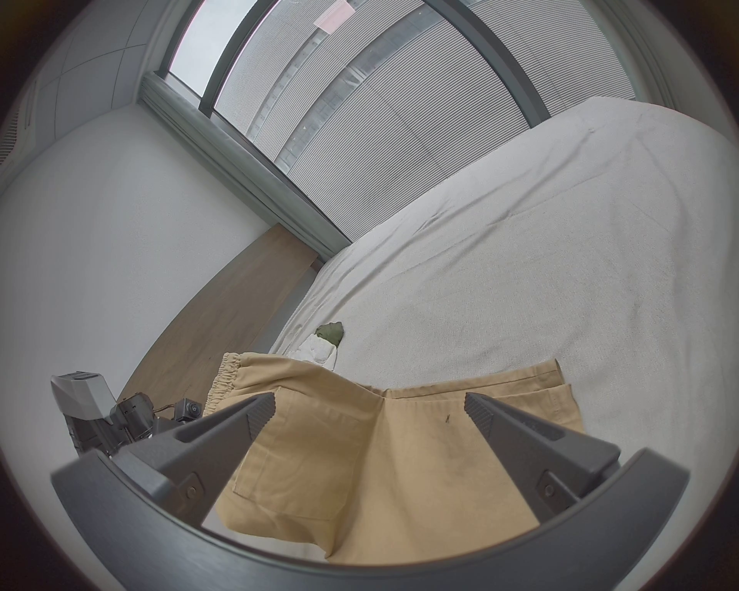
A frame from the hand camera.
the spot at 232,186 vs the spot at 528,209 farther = the spot at 232,186
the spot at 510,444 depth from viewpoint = 2.0 inches
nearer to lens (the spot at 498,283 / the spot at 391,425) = the spot at 391,425
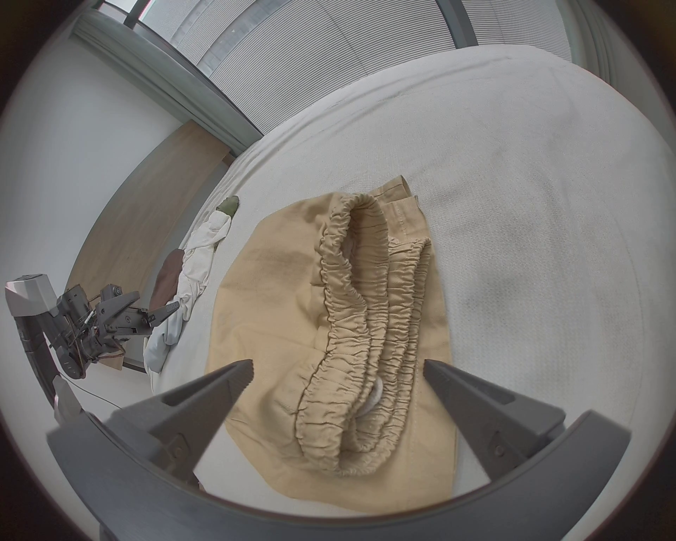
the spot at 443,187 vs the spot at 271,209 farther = the spot at 271,209
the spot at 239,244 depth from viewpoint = 13.1 inches
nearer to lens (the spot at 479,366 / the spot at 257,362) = the spot at 479,366
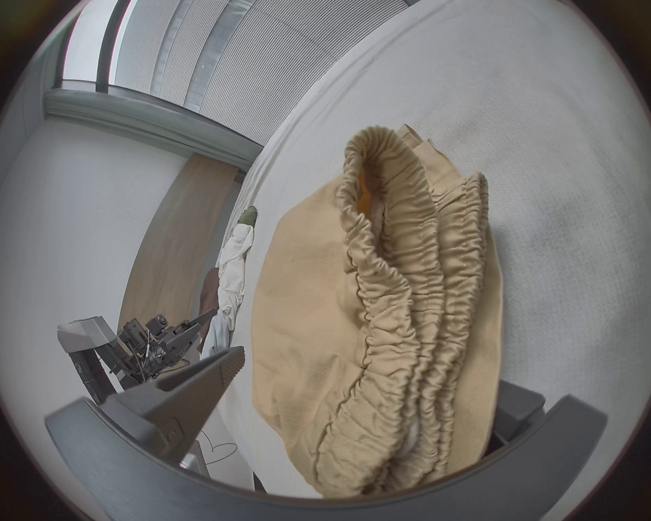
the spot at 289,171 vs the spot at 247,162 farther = the spot at 247,162
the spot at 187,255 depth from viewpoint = 33.8 inches
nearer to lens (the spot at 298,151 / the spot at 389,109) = the spot at 389,109
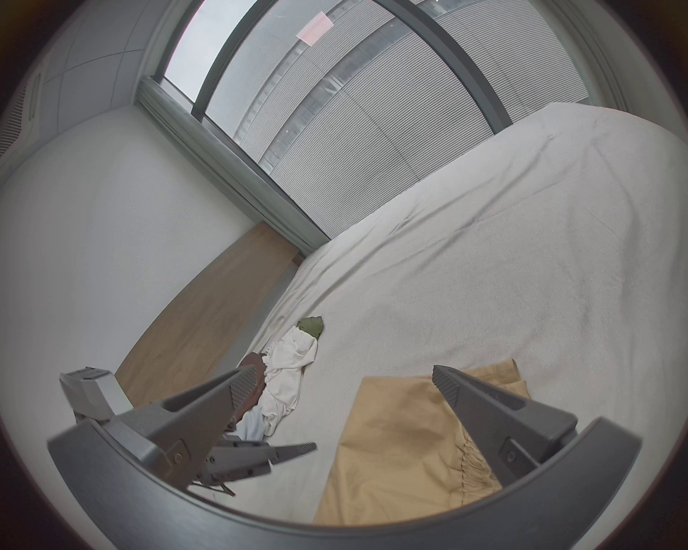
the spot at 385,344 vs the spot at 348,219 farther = the spot at 348,219
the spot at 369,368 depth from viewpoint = 12.4 inches
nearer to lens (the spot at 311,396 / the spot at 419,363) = the spot at 419,363
